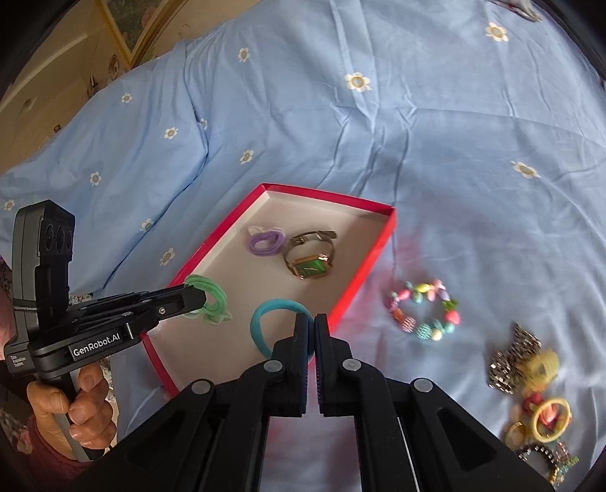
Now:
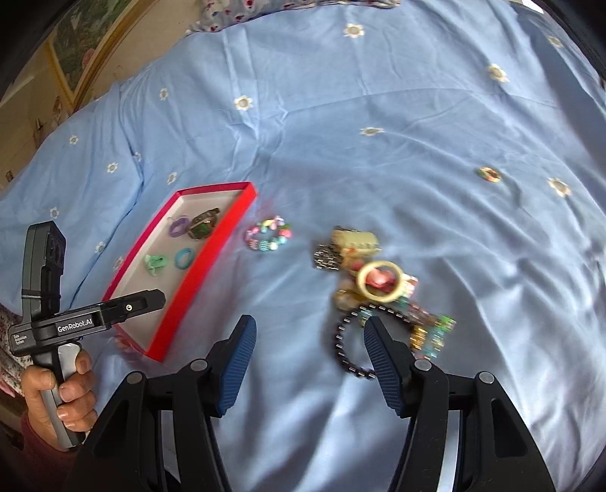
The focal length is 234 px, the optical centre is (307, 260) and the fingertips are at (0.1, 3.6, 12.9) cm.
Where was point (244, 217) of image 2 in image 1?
[380, 259]
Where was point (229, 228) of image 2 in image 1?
[362, 275]
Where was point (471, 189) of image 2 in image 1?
out of view
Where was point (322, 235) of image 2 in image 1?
[499, 335]
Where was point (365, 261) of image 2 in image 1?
[544, 392]
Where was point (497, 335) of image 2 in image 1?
out of view
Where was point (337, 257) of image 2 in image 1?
[516, 376]
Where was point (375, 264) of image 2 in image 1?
[553, 401]
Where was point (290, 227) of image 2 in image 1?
[457, 306]
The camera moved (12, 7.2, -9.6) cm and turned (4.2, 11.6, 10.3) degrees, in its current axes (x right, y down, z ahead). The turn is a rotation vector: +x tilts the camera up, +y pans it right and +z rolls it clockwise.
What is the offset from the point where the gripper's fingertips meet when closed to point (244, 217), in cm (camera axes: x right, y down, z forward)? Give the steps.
In image 1: (380, 259)
Lens distortion: small
With the camera's turn undone = (380, 259) rotated by (-4.2, -11.6, -10.3) degrees = (331, 267)
Parallax in x = 331 - 244 = 87 px
Pixels from centre = 331 - 307 = 24 px
Depth = (focal length · move right - pixels from centre · move ahead) / parallax = (234 · 12 - 24 · (-9.6)) / 87 = (2808 - (-230.4)) / 87 = 3038.4 / 87 = 34.9 cm
Right of the camera ≈ -9.8 cm
Down from the camera ≈ -6.6 cm
Offset = (right, down, depth) - fingertips = (-9.8, -6.6, 34.9) - (0.1, 3.6, 12.9) = (-9.9, -10.2, 22.0) cm
Is that point where the fingertips would close? no
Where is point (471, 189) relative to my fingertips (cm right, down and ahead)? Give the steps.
In image 1: out of view, so can't triangulate
Depth ≈ 21.0 cm
Right of the camera ≈ 18.7 cm
Down from the camera ≈ -8.1 cm
Offset = (right, down, depth) - fingertips = (18.7, -8.1, 21.0) - (0.1, 3.6, 12.9) = (18.6, -11.7, 8.1) cm
Is that point where the fingertips would close? no
